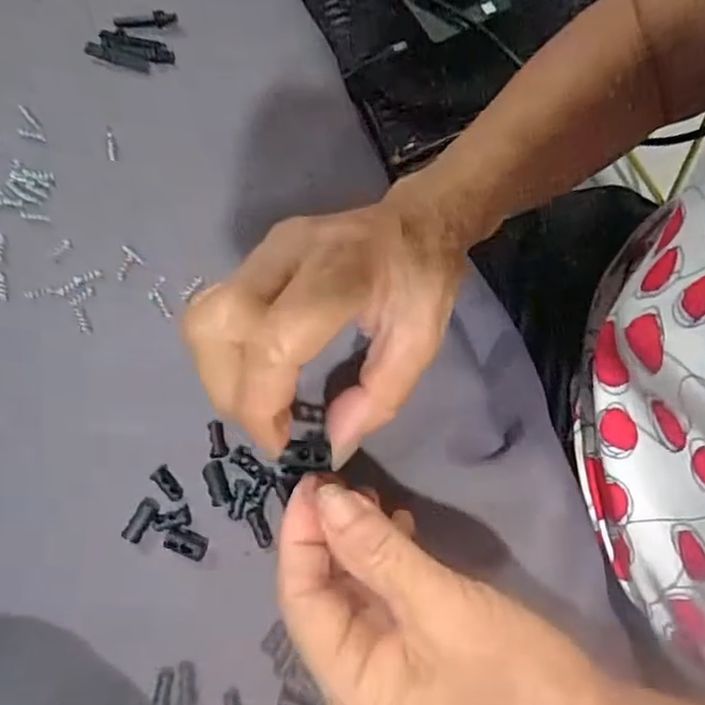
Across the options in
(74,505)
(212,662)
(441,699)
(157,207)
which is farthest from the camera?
(157,207)

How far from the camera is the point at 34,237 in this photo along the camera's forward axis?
32.3cm

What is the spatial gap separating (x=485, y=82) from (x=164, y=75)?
0.277 m

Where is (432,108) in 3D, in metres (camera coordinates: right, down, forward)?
(0.066, -0.199, 0.529)

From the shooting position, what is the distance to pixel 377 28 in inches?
21.00

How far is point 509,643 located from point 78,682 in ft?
0.637

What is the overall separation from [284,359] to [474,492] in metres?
0.126

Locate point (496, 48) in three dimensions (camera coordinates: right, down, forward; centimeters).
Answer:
(11.6, -24.3, 52.2)

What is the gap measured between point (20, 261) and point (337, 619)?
9.47 inches

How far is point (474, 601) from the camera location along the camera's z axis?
0.187 metres

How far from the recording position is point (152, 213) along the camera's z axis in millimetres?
330

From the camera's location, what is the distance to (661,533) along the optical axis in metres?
0.287

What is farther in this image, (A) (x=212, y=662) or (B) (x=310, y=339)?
(A) (x=212, y=662)

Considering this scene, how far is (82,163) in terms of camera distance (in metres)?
0.335

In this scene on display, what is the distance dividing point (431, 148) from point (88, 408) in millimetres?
356

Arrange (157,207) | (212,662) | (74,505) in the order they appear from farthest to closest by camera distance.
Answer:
(157,207) → (74,505) → (212,662)

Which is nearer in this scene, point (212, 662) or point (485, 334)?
point (212, 662)

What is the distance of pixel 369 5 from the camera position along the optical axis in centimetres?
53.4

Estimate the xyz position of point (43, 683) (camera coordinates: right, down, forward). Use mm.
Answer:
(-135, 144, 261)

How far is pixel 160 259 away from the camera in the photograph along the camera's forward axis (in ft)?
1.049

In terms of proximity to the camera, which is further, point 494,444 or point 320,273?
point 494,444

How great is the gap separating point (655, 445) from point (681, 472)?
0.018 m

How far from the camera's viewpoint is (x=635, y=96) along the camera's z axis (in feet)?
1.003
